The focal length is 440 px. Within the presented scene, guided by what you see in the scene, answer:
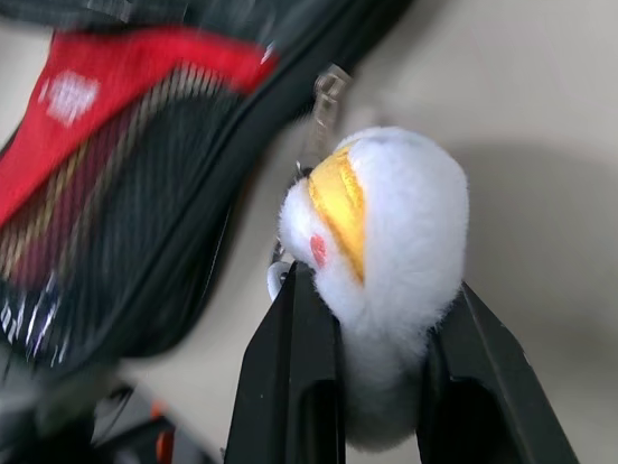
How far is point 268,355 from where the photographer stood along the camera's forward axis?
6.3 cm

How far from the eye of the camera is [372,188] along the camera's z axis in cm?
6.6

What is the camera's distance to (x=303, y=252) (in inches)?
3.01

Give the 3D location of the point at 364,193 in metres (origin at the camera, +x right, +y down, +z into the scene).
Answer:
(0.008, -0.006, 0.067)

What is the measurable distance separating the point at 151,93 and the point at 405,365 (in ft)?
0.44

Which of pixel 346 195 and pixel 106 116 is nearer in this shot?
pixel 346 195

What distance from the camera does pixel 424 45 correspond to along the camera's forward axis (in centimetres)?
14.5

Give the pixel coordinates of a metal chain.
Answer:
[324, 102]

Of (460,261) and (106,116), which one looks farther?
(106,116)

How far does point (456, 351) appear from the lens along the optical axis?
0.203ft

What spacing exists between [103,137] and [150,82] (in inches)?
1.09

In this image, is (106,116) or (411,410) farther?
(106,116)

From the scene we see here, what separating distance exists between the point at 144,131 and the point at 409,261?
0.13 m

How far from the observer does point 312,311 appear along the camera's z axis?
6.9 cm

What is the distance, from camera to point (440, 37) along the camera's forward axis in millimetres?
143

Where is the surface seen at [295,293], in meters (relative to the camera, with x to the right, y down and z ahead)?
(-0.002, 0.010, 0.073)

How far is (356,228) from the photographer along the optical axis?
66 mm
